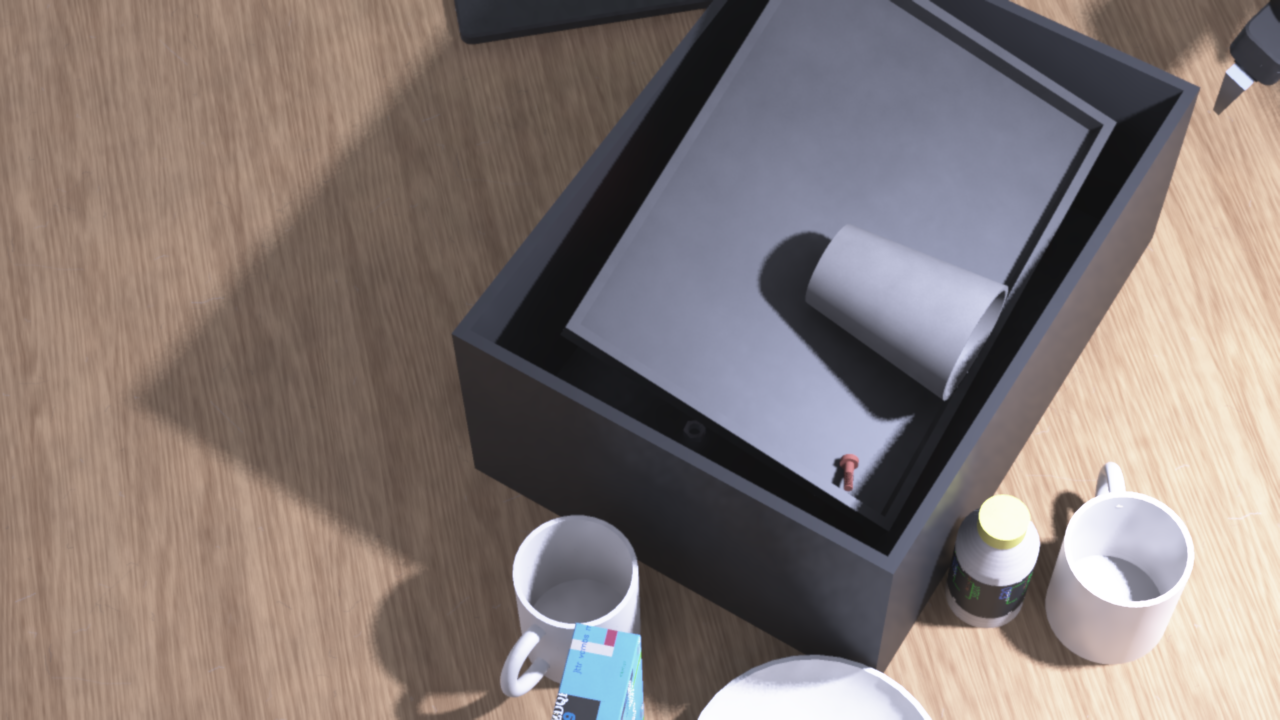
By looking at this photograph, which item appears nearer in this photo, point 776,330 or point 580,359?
point 776,330

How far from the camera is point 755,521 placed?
1.298 m

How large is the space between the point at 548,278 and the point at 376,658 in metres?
0.263

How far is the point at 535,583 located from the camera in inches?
55.35

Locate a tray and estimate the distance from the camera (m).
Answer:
(775, 197), 1.406 m

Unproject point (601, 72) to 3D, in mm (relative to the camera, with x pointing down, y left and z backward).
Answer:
(-211, 28, -1649)

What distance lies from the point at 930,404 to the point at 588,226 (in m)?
0.245

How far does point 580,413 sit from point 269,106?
1.483ft

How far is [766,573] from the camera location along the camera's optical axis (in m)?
1.346

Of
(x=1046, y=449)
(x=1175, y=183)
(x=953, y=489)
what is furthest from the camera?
(x=1175, y=183)

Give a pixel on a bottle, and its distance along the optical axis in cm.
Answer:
(992, 563), 134.9 cm

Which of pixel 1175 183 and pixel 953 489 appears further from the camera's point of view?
pixel 1175 183

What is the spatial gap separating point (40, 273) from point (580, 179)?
0.424 metres

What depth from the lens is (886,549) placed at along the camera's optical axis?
1442mm

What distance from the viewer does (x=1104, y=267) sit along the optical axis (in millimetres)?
1419

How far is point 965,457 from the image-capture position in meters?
1.286

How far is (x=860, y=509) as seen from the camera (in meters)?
1.355

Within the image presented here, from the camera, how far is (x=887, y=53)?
1443mm

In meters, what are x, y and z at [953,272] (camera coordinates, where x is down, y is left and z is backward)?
(-0.052, -0.187, -1.337)
